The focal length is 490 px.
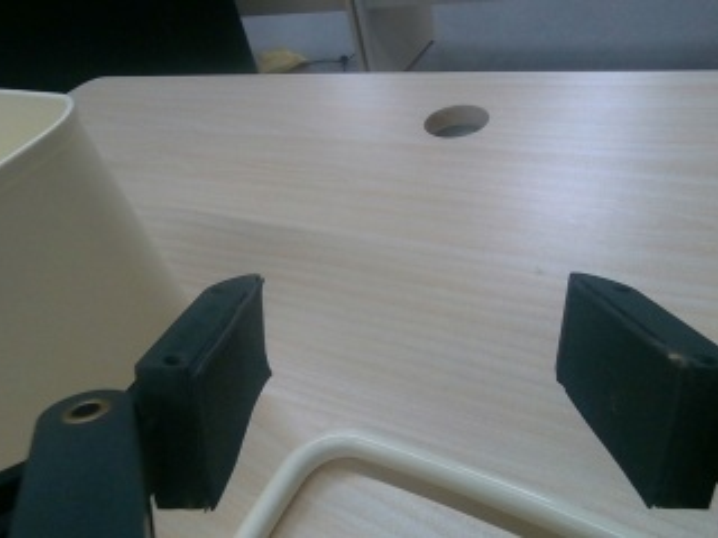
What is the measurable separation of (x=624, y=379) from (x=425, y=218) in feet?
0.757

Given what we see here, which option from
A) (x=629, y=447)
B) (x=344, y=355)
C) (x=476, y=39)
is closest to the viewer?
(x=629, y=447)

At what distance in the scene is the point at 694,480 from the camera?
0.228 feet

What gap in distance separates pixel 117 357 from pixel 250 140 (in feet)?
0.947

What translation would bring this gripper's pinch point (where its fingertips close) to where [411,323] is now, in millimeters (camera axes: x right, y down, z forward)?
(16, 21, 136)

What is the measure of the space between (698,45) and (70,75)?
6.369 ft

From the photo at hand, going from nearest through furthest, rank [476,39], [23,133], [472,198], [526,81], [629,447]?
[629,447]
[23,133]
[472,198]
[526,81]
[476,39]

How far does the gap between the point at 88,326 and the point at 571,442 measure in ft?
0.601

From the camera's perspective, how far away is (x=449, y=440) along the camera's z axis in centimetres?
20.1

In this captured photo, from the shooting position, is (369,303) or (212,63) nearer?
(369,303)

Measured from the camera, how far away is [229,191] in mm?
377

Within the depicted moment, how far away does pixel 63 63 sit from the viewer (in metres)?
1.090

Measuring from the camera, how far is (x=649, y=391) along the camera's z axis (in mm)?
72

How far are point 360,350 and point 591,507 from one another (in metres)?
0.118

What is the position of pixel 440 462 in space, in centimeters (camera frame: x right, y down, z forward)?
(3.3, 7.8, 19.4)

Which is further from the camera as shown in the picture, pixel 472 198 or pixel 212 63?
pixel 212 63

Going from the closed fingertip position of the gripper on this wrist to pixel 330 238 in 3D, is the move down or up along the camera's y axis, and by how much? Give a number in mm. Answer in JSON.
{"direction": "up", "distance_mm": 26}

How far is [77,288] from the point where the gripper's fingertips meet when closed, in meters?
0.112

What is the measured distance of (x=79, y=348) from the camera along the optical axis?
166mm

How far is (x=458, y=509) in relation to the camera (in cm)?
18.1

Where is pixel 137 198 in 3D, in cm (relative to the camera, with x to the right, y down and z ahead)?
(-18.0, -5.8, 40.1)

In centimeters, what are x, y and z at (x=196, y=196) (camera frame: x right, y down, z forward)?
(-12.7, -5.7, 38.5)

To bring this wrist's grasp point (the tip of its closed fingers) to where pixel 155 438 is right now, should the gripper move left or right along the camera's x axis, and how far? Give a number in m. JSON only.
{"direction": "left", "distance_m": 0.039}

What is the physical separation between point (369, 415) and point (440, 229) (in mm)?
126

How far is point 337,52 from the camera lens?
2.246 metres

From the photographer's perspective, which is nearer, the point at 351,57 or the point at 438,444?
the point at 438,444

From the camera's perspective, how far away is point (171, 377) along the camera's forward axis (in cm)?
6.5
